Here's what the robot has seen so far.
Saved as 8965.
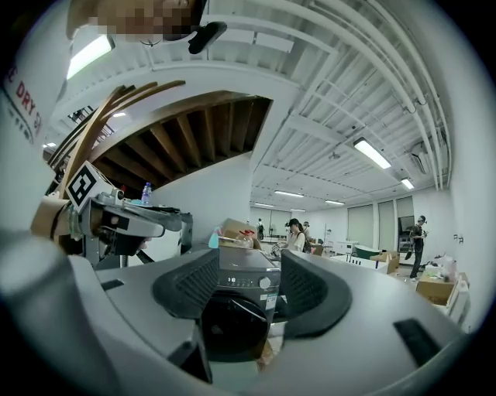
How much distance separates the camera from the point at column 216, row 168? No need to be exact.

Approx. 2.1 m.

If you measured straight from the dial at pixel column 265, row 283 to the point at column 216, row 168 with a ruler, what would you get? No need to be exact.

Approx. 2.0 m.

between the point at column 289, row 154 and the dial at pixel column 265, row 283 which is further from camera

The point at column 289, row 154.

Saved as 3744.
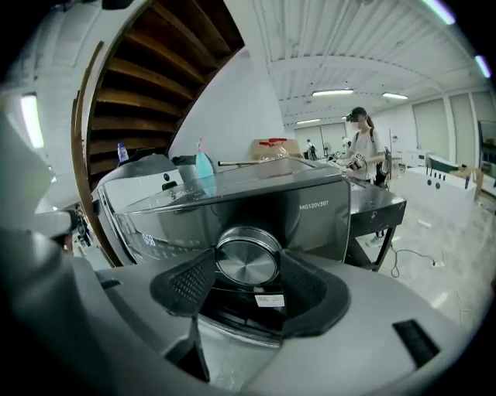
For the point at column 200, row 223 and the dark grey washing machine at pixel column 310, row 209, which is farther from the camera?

The point at column 200, row 223.

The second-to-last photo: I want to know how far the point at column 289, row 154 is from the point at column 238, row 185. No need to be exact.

Approx. 1.3 m.

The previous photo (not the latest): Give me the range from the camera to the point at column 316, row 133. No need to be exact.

Approx. 1.4 m.

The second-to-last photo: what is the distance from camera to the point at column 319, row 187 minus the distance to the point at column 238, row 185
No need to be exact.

Approx. 1.5 m.

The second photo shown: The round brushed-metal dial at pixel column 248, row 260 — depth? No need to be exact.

Approx. 0.1 m.

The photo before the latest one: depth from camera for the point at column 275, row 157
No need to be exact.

Approx. 2.6 m.

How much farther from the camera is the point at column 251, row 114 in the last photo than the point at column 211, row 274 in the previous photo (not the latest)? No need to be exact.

1.3 m.

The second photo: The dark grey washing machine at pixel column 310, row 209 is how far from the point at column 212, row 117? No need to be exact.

Approx. 1.8 m.

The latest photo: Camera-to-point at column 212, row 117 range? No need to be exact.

Approx. 1.4 m.

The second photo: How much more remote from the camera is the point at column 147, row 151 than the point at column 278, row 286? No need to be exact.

Approx. 0.5 m.

